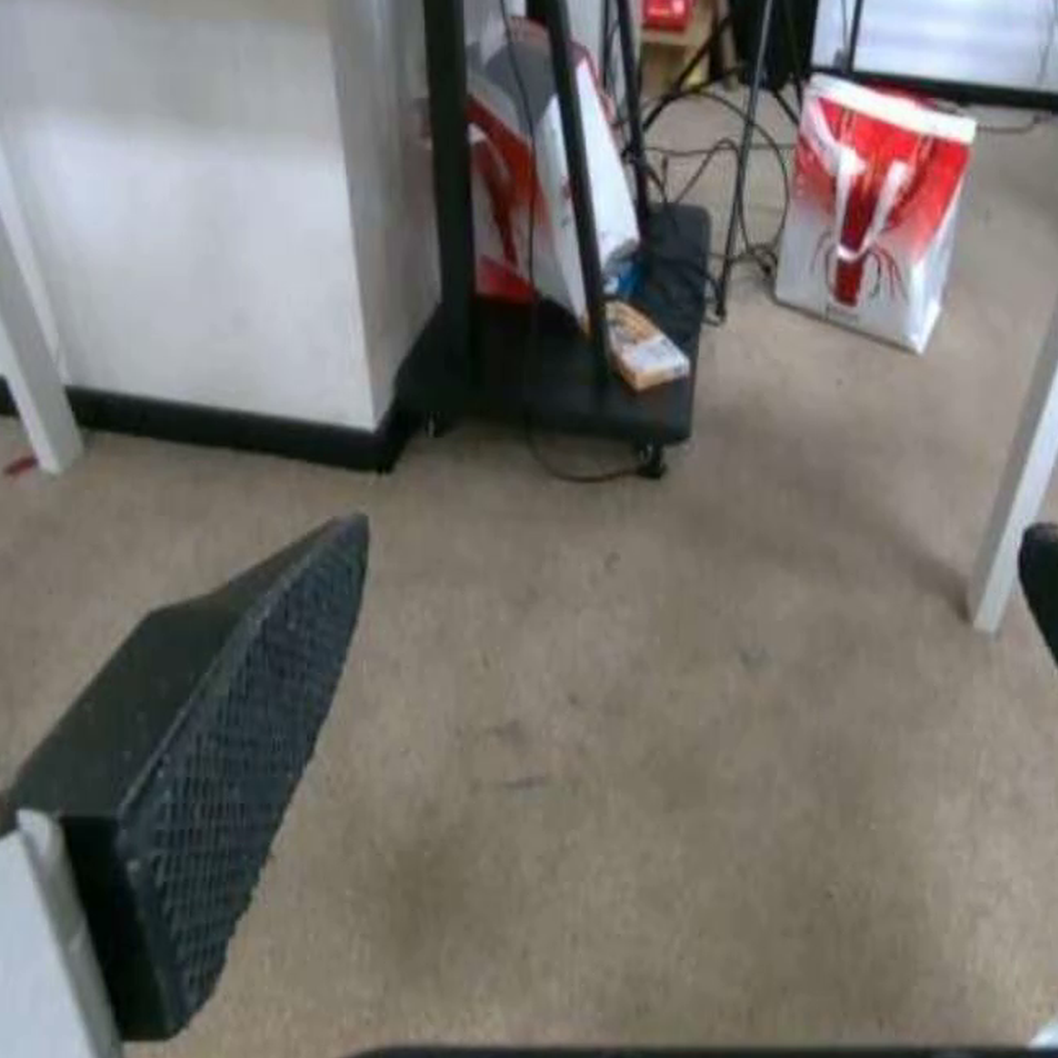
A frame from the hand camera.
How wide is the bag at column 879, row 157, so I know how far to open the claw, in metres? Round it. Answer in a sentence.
It's about 0.3 m across.
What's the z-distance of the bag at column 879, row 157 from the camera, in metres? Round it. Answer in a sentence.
The depth is 1.3 m.
